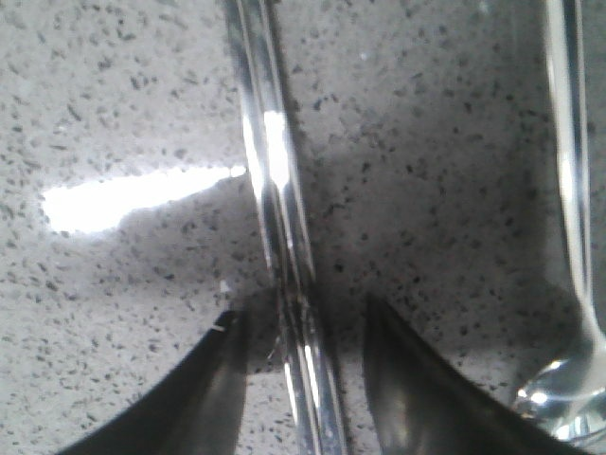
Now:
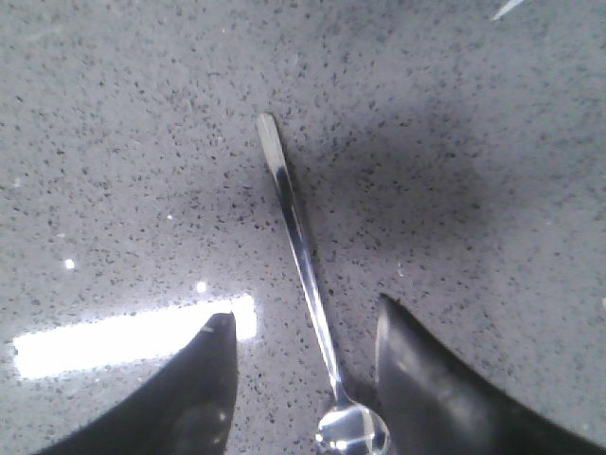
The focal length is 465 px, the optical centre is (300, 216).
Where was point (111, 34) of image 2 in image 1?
out of view
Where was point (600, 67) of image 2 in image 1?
out of view
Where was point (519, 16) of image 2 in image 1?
out of view
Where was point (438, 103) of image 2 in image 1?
out of view
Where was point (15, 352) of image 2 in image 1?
out of view
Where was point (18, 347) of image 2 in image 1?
out of view
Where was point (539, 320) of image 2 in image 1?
out of view
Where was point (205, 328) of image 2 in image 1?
on the gripper
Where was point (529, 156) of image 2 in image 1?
out of view
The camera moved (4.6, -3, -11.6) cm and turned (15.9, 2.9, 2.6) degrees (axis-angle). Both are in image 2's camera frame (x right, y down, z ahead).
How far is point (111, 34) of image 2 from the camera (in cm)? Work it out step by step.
In image 1: out of view, so can't triangulate
Depth ~ 21.7 cm
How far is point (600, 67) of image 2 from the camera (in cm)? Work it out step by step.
In image 1: out of view, so can't triangulate
Depth ~ 23.0 cm
